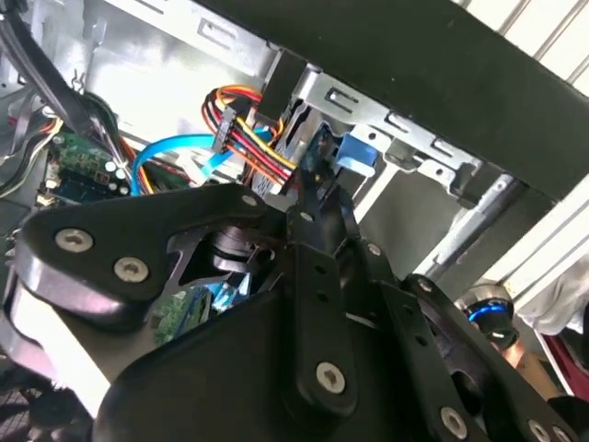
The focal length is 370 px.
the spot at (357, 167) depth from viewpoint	151 mm
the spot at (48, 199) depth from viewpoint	295 mm
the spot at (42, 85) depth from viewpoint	161 mm
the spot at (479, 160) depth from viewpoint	146 mm
